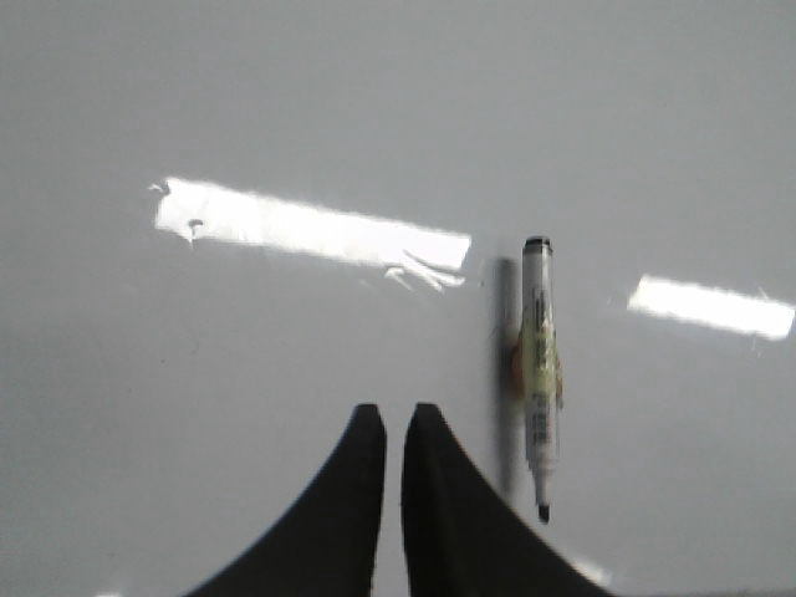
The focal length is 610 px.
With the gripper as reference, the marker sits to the right.
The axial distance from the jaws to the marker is sixteen centimetres.
